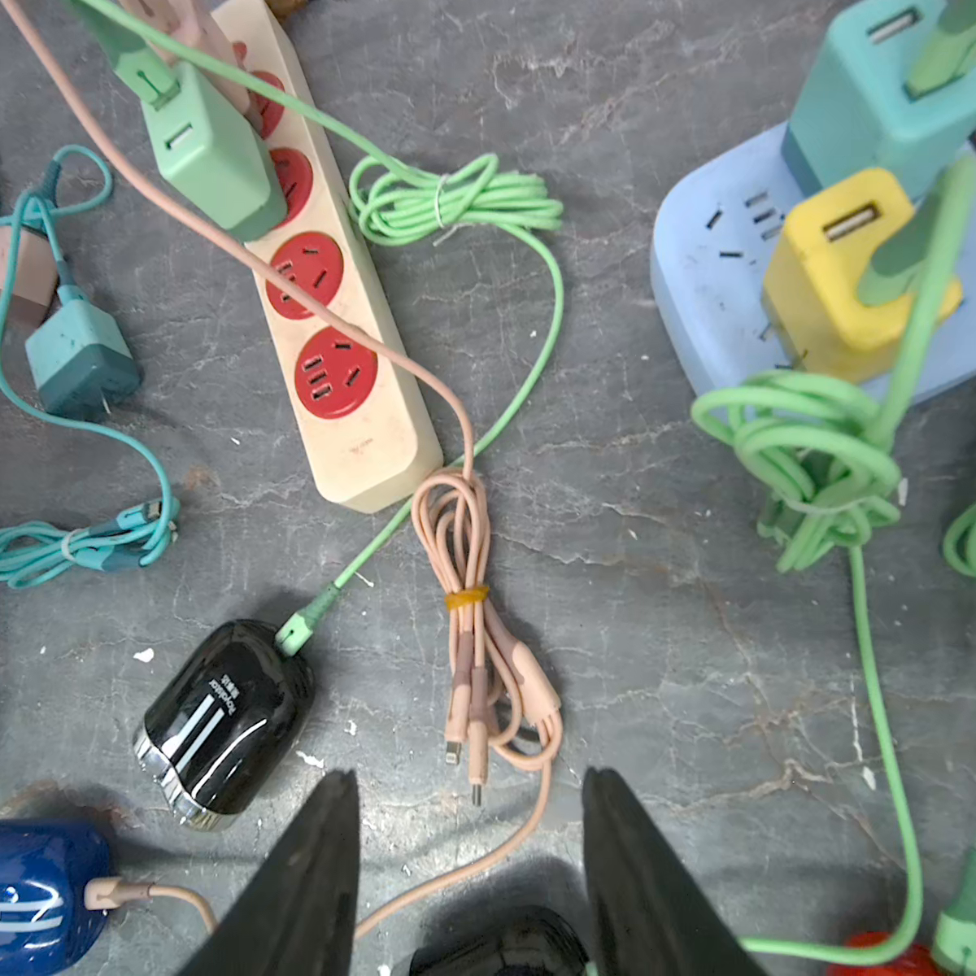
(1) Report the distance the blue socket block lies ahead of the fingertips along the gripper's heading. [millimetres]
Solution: 134 mm
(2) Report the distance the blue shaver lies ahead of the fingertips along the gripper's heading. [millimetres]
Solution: 67 mm
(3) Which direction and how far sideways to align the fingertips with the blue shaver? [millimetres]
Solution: left by 185 mm
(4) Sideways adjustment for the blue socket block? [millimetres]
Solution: right by 82 mm
